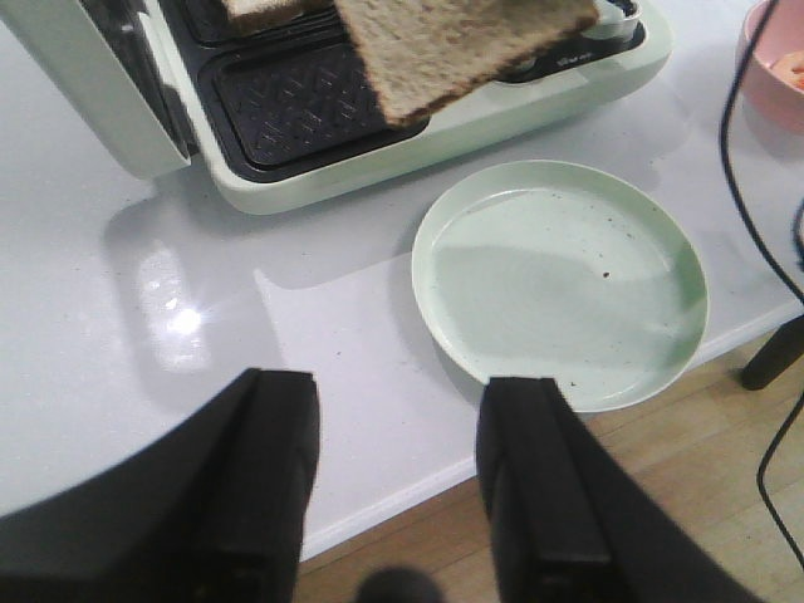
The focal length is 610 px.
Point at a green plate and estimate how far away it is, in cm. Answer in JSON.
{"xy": [554, 273], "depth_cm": 40.8}
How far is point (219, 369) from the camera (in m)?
0.37
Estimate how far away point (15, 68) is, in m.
0.50
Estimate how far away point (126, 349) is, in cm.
37.9
